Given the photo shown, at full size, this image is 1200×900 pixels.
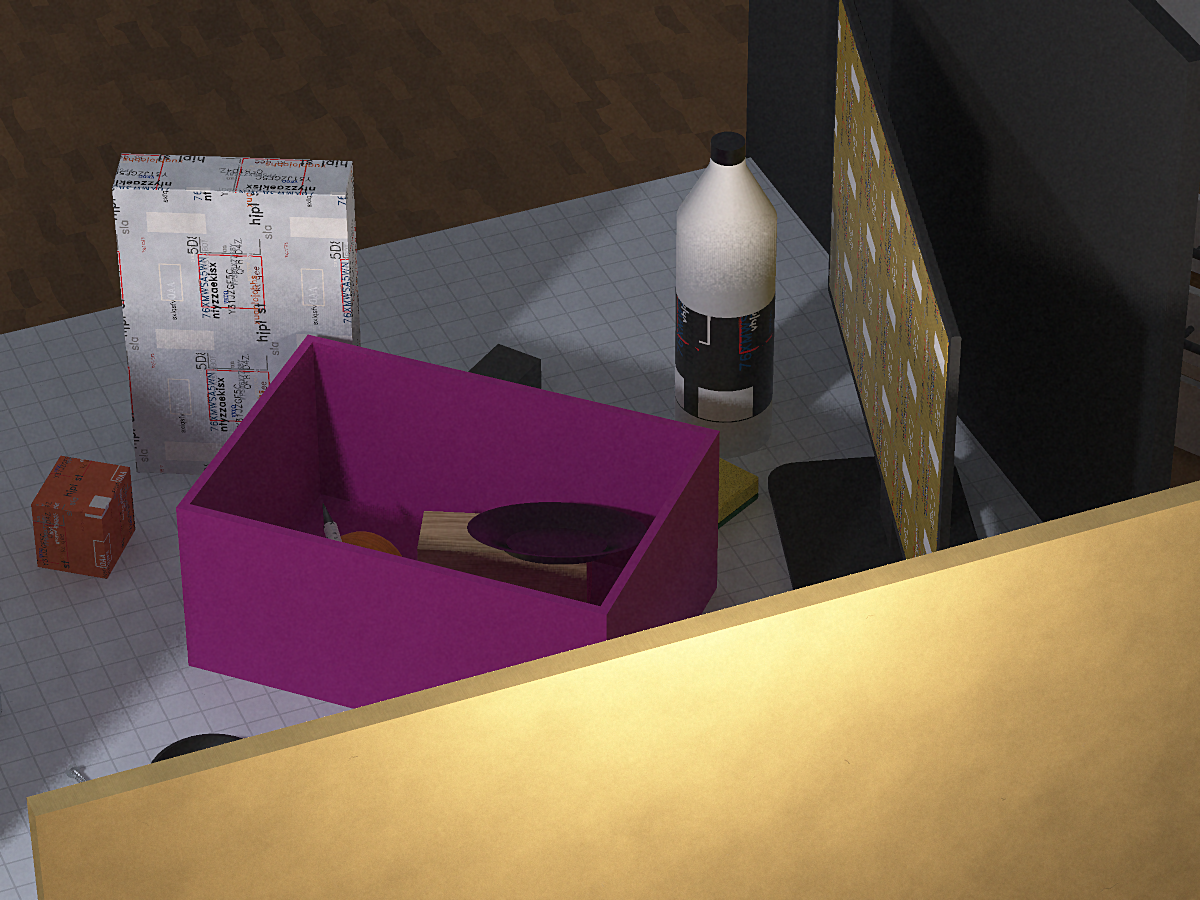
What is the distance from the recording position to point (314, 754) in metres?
2.892

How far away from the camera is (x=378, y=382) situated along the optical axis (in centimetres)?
375.0

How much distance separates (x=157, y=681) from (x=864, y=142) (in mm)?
751

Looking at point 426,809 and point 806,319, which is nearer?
point 426,809

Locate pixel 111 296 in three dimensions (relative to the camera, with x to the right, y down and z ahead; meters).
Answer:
(-0.609, -0.191, 5.414)

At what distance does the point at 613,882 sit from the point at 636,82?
2841 mm

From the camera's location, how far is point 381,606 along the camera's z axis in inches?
139.60

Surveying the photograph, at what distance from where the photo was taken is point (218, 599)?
3612mm

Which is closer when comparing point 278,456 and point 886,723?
point 886,723

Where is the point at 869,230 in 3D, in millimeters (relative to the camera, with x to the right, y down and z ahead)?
(229, -187, 3694)

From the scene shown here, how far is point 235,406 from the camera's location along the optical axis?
3831 mm

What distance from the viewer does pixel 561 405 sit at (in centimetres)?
368.7

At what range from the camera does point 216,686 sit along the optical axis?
3.650 meters

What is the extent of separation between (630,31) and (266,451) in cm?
229.2

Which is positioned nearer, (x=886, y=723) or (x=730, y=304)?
(x=886, y=723)

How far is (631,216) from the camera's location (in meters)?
4.202

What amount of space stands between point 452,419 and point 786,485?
0.317 m

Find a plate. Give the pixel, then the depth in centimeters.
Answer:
[556, 531], 368.0 centimeters
